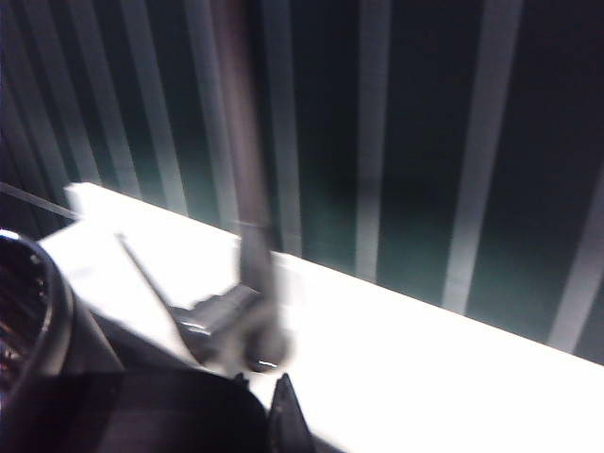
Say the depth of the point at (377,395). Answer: 0.353 metres.
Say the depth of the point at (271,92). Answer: 0.345 metres.
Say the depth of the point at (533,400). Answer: 0.332 metres.
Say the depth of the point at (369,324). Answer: 0.390 metres.
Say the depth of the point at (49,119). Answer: 0.519 metres.
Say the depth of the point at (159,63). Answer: 0.389 metres.
